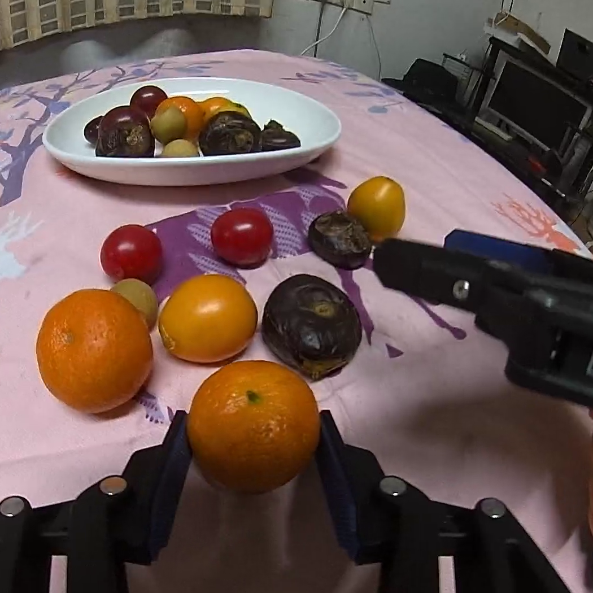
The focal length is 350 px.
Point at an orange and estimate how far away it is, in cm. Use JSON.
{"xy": [253, 426], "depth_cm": 9.7}
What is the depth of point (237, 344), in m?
0.132
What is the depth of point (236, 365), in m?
0.112
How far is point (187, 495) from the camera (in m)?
0.111
